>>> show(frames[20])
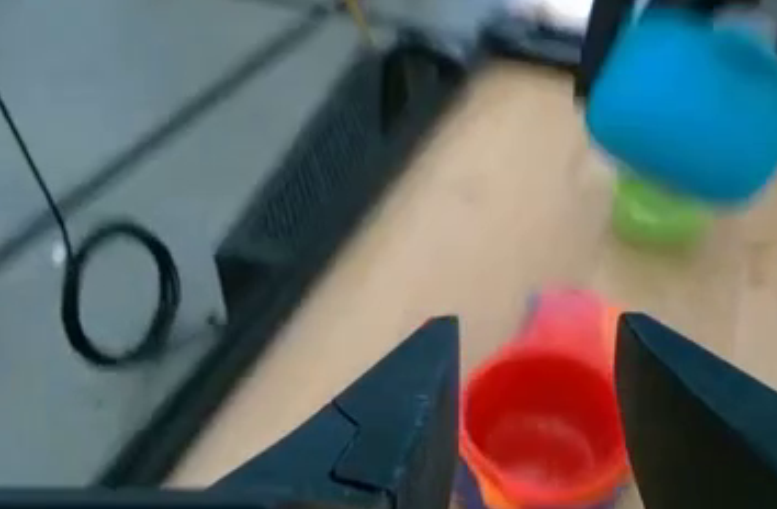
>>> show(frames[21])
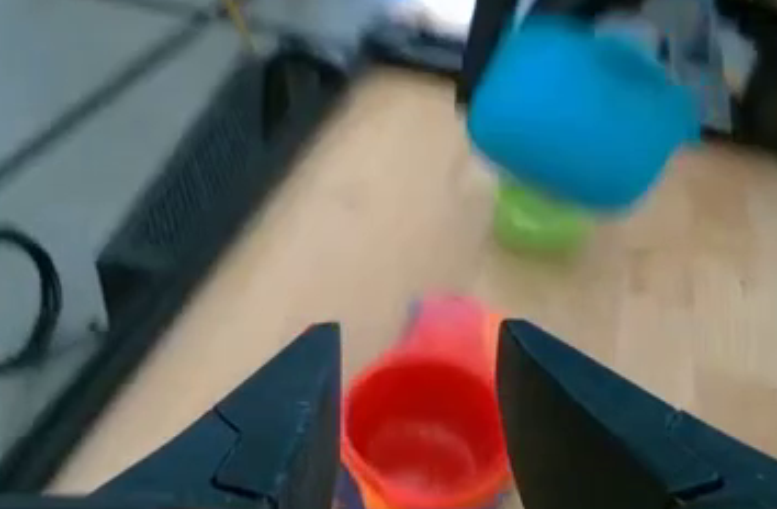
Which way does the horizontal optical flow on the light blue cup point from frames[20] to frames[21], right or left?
Left.
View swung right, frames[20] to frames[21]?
Yes.
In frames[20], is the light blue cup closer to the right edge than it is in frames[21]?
Yes.
